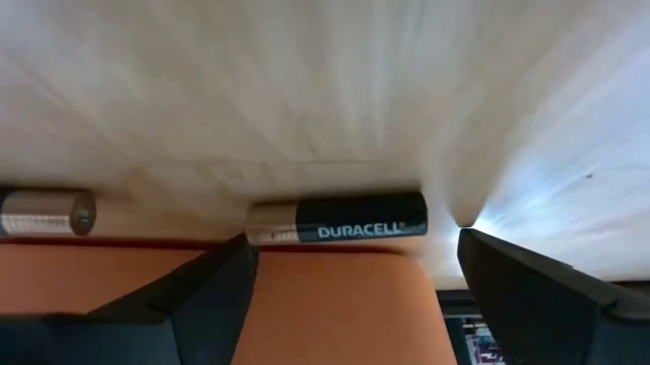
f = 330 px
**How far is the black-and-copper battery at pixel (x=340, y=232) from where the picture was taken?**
~8.6 centimetres

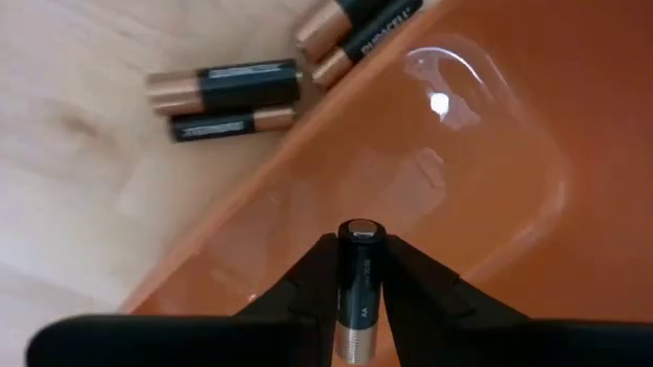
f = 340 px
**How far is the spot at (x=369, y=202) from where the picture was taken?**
~14.9 centimetres

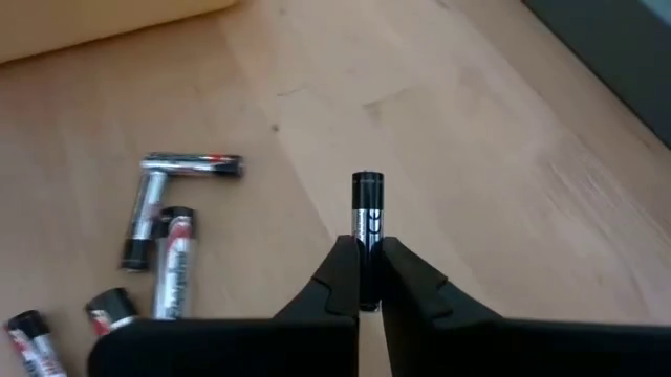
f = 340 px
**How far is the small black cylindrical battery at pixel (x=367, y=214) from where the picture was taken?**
~9.9 centimetres

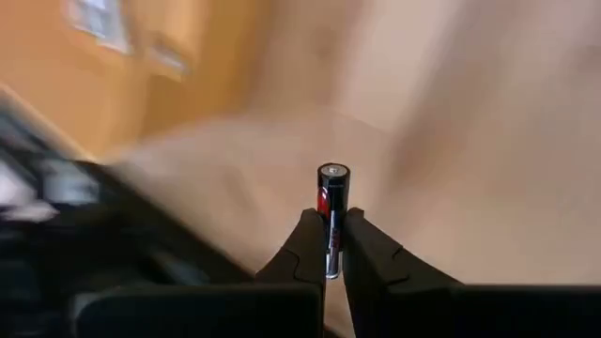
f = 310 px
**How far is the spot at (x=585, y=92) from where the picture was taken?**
~11.6 centimetres

